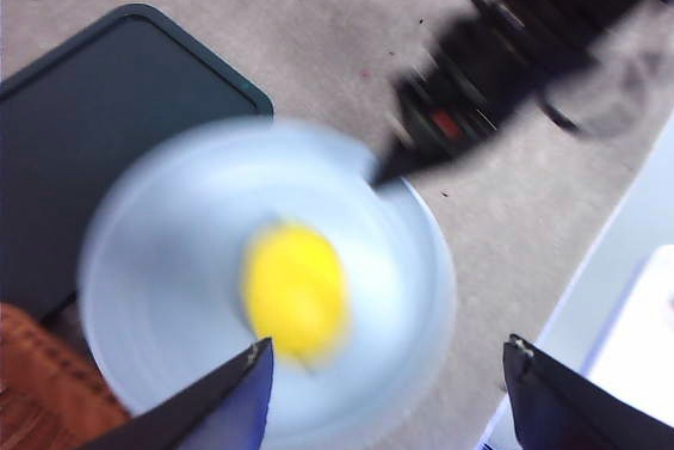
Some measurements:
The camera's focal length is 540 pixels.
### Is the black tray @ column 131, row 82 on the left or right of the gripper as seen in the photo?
left

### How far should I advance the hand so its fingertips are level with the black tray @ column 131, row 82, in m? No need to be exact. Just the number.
0.33

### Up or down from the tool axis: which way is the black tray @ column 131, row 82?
up

